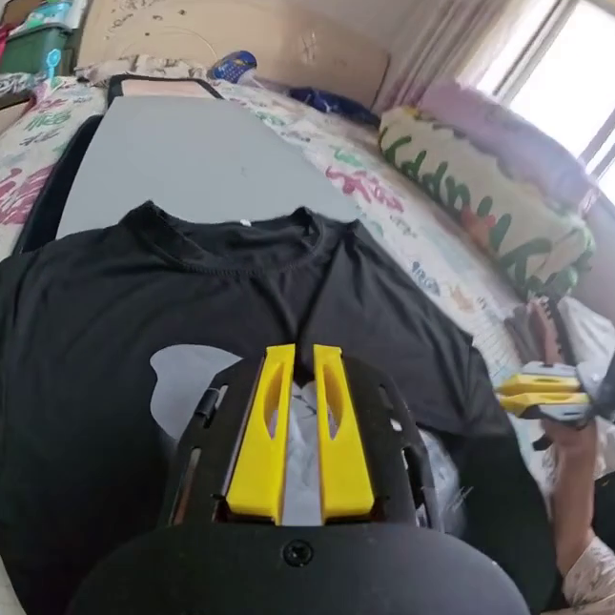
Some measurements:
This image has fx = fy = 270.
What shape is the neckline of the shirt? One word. Round
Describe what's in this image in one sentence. A gripper with yellow fingers is over a black t-shirt with a grey print, laid out on a bed with a grey board behind it, while a hand holds another yellow-fingered gripper on the right.
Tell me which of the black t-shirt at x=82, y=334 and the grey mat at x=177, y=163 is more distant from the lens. the grey mat
